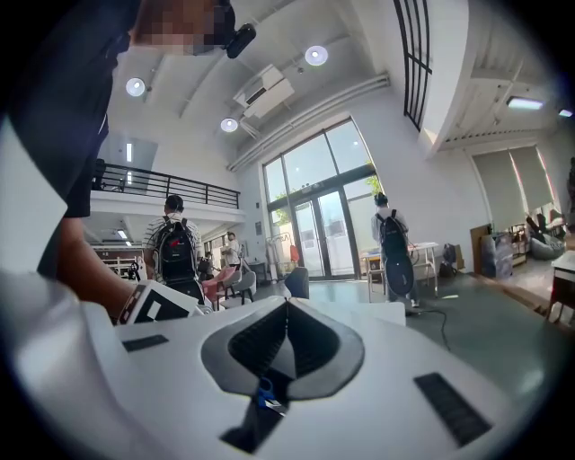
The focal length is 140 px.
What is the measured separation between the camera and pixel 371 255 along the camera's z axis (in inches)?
77.85

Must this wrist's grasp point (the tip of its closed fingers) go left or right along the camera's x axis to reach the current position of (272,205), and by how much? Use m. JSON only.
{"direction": "left", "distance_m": 0.563}

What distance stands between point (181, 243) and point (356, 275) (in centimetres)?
342.0

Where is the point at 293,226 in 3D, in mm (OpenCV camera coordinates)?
(114, -160, 4050)

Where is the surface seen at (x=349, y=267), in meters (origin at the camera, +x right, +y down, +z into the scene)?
(1.489, 0.879, 3.191)

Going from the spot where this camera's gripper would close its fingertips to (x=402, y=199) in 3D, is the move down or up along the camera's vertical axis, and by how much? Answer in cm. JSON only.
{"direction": "up", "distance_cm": 72.1}

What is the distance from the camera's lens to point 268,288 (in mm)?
3640

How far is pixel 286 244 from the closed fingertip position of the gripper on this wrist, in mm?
4090

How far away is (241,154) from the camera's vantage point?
486.5 cm

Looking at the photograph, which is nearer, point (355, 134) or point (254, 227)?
point (355, 134)

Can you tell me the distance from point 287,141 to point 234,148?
2613mm

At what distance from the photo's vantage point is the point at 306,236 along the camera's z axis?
3.868 metres

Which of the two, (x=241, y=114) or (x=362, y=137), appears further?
(x=241, y=114)

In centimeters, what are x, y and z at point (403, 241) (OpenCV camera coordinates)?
(132.5, 10.4, 130.4)

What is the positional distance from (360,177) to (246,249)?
14.033 feet

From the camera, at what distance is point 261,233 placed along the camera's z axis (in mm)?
4444

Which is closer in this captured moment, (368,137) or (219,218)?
(368,137)

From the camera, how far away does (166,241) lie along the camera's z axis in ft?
2.947

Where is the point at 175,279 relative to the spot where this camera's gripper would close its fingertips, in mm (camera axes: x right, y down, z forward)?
(-961, 352, 816)

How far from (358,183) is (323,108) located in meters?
2.373

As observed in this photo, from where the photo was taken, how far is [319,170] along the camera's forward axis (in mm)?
3644

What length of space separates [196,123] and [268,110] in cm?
271.8

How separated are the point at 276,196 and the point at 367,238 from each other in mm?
3109

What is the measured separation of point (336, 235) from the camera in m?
3.387

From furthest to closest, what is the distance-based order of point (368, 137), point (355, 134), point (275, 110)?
point (275, 110) > point (355, 134) > point (368, 137)

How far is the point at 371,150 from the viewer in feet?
8.567

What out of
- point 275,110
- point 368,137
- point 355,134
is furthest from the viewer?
point 275,110
